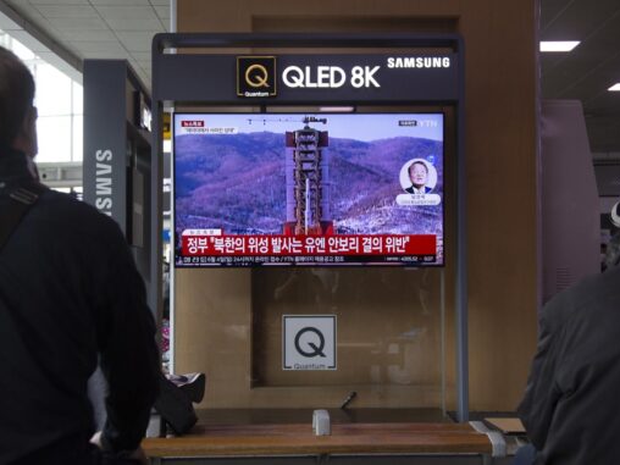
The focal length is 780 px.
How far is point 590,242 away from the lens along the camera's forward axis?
388 centimetres

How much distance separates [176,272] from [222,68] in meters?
1.02

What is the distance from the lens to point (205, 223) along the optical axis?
356 centimetres

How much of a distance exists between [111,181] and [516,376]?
2.14 meters

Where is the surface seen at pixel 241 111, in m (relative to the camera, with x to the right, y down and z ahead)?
(-0.32, -0.57, 3.68)

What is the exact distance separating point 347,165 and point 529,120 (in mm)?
981

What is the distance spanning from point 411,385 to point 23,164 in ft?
9.23

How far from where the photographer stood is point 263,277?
3.92 meters

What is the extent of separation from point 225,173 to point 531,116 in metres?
1.54

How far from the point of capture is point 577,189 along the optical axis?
392 centimetres

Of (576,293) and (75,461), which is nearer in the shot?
(75,461)

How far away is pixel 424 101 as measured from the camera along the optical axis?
3514mm

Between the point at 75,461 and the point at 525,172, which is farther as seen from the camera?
the point at 525,172

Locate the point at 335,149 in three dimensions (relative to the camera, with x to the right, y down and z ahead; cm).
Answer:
(11, -38, 359)

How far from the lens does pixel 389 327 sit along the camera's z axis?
392cm

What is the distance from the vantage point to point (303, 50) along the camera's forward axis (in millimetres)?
3901

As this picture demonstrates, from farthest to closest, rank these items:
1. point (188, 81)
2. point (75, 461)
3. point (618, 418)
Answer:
point (188, 81) > point (618, 418) > point (75, 461)

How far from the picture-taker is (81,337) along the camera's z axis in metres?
1.39

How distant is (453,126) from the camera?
3856mm

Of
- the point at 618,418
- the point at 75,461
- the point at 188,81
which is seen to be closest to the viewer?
the point at 75,461

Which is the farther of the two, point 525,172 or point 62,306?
point 525,172

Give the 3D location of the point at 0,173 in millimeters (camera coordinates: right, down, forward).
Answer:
(-552, -104, 1401)

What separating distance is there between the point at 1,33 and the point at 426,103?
754 cm
